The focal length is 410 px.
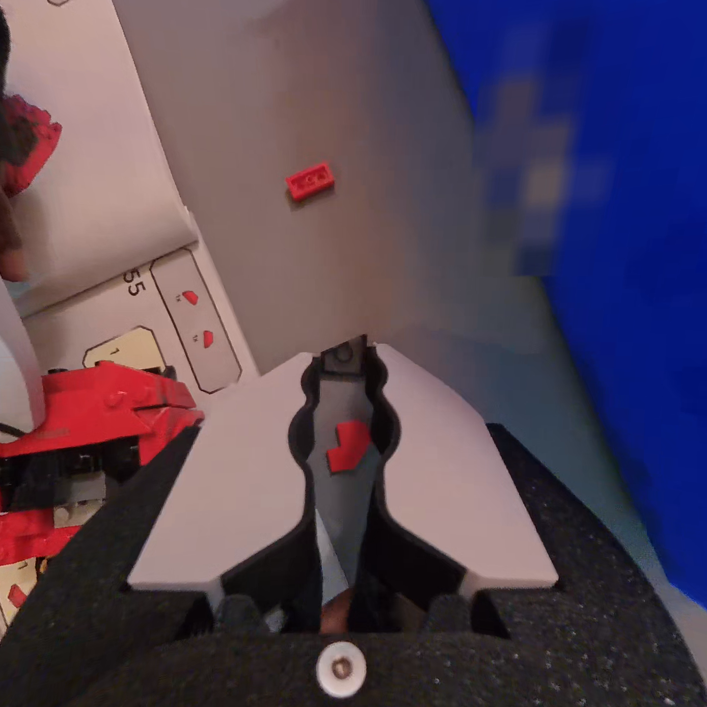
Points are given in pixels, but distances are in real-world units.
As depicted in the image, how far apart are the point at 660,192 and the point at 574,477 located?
9.6 centimetres

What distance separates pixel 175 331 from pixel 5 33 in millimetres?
98

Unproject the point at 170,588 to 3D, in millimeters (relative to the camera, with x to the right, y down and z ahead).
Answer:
(-28, 36, 59)

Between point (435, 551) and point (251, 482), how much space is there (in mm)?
36

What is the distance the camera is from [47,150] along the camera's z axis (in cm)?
14.9

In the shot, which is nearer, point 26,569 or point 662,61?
point 662,61

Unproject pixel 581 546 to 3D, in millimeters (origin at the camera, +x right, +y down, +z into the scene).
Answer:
(38, 32, 66)

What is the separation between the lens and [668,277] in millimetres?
77

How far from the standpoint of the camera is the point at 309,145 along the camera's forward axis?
0.526ft

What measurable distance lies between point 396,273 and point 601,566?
11.0 cm

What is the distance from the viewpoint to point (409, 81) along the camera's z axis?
0.161 m

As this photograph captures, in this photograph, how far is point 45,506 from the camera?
0.115 metres

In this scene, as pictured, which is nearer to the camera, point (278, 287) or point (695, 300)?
point (695, 300)

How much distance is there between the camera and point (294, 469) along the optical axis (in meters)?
0.081

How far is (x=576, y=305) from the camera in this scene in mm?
119

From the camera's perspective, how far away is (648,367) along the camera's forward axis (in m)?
0.093

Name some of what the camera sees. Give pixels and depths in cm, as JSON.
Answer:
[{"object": "red wedge plate", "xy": [350, 447], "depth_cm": 13.9}]

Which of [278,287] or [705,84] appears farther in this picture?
[278,287]
